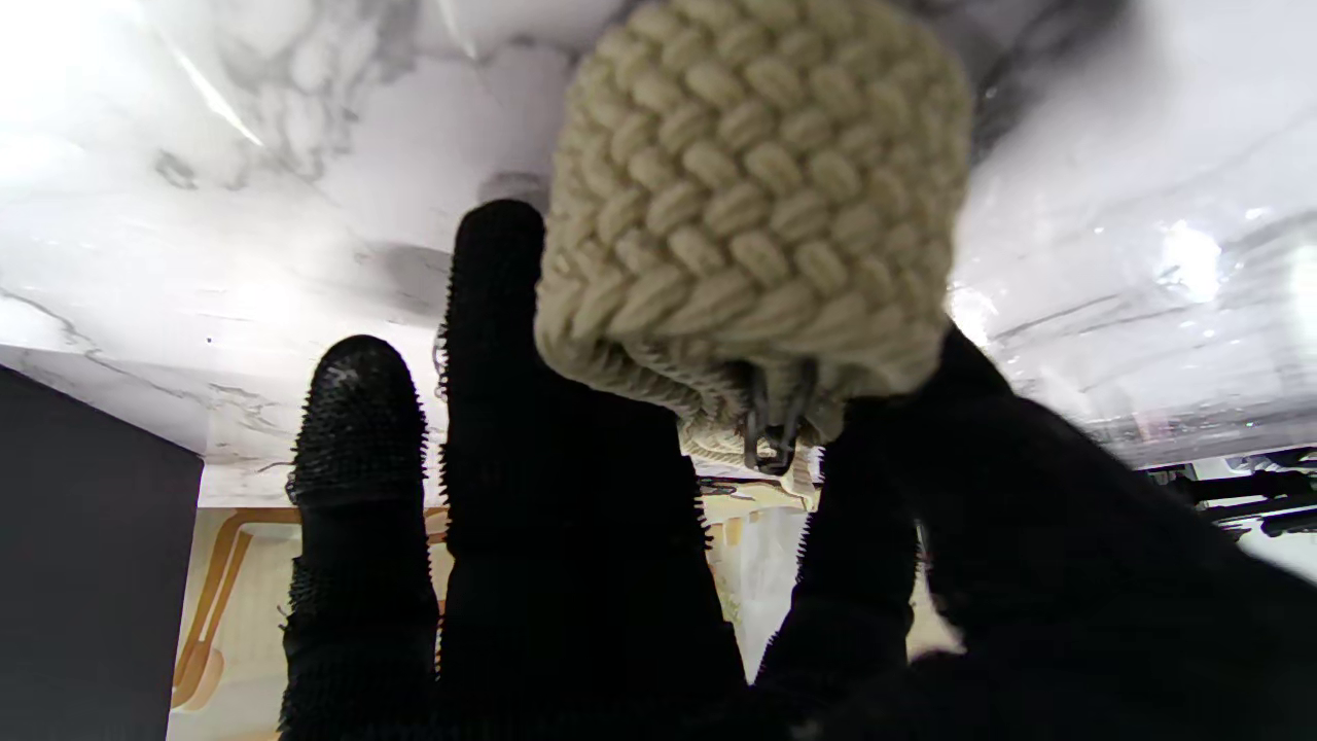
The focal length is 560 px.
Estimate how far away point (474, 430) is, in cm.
8.1
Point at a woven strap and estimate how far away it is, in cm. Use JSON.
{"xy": [761, 166], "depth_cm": 6.1}
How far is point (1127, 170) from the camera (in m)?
0.096
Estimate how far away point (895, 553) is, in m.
0.125
